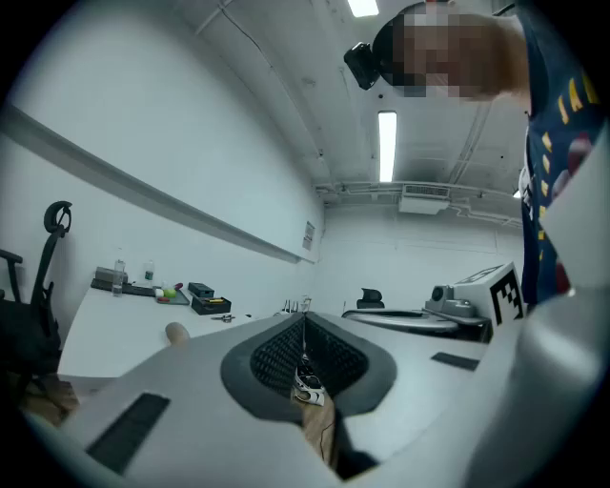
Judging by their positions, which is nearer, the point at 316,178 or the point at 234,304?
the point at 234,304

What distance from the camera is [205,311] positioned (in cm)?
74.8

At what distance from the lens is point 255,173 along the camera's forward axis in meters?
1.54

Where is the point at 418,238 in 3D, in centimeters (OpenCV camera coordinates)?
(240.9, -9.4, 256.4)

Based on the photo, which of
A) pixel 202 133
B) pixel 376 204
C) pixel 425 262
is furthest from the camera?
pixel 376 204

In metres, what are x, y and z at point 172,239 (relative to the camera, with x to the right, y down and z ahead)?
(-1.110, -0.030, 0.960)

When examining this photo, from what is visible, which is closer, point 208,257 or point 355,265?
point 208,257

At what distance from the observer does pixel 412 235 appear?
8.659ft

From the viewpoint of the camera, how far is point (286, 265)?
97.98 inches

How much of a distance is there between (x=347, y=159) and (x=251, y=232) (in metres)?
2.07

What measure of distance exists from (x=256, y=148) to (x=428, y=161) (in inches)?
105.90

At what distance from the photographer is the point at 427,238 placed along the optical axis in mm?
2480

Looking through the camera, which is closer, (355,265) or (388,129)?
(388,129)

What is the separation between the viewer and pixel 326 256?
3326 millimetres

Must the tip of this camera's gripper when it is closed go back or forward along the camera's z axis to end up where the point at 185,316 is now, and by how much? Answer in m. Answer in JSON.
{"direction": "forward", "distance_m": 0.511}

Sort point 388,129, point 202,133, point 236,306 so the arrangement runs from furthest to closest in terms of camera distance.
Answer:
point 236,306, point 388,129, point 202,133

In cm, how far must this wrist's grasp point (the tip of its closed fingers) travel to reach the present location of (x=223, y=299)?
108.2

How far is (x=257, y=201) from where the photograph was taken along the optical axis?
5.326 feet

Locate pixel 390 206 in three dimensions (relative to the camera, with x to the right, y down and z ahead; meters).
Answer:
(1.995, -0.862, 3.006)

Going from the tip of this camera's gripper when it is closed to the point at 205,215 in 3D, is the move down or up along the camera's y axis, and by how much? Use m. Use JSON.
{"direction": "up", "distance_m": 0.310}

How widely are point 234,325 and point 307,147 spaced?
2.42 meters

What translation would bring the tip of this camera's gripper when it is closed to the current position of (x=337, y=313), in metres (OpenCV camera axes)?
(0.695, 1.432, 2.717)

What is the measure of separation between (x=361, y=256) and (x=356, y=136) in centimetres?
228.9

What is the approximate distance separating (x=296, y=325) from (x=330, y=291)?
3168mm

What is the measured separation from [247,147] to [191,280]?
4.939ft

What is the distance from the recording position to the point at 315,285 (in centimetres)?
321.9

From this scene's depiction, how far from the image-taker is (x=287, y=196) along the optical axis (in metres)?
2.13
